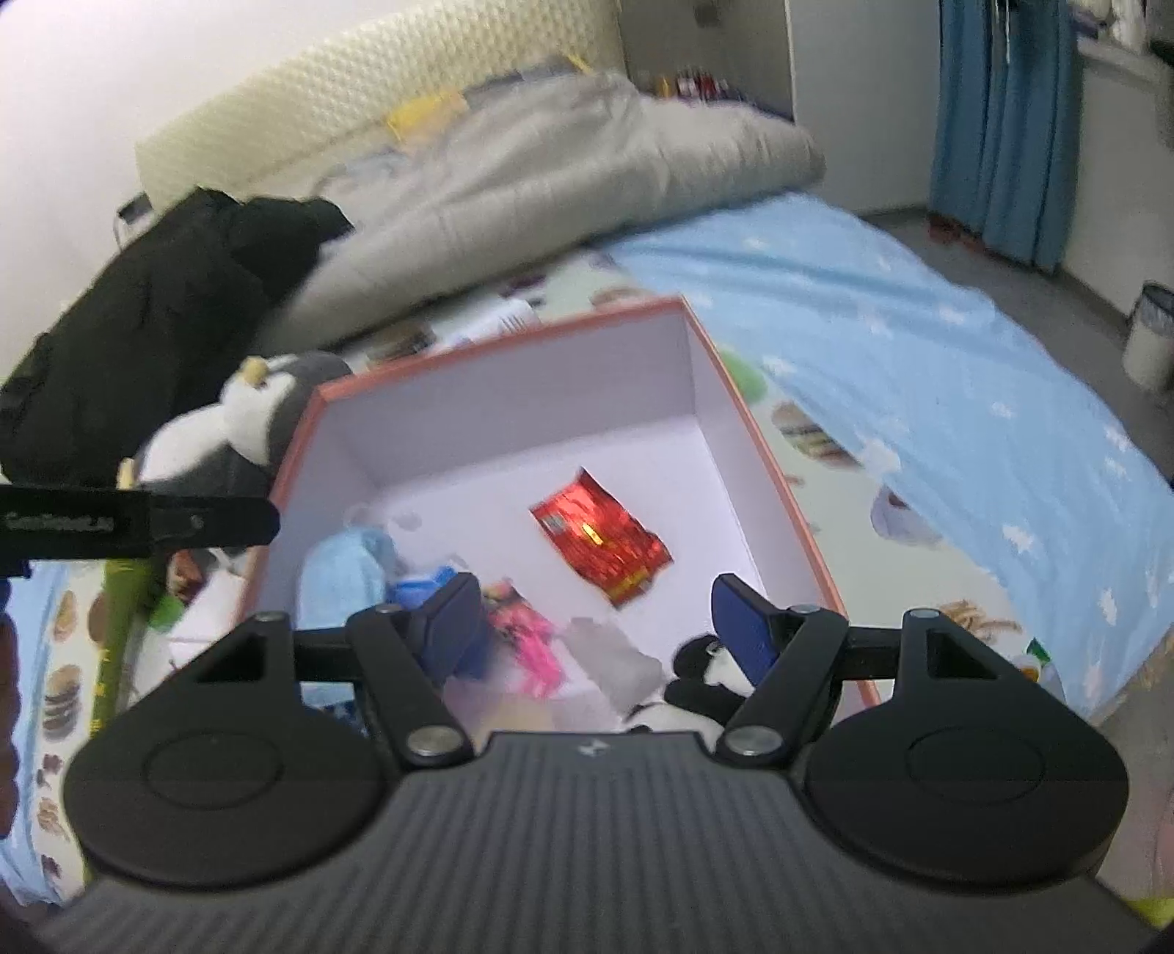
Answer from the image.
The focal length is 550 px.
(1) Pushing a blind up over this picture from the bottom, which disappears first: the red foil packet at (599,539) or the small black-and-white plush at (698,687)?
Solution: the small black-and-white plush
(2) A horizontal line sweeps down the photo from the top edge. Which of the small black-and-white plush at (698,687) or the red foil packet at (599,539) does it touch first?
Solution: the red foil packet
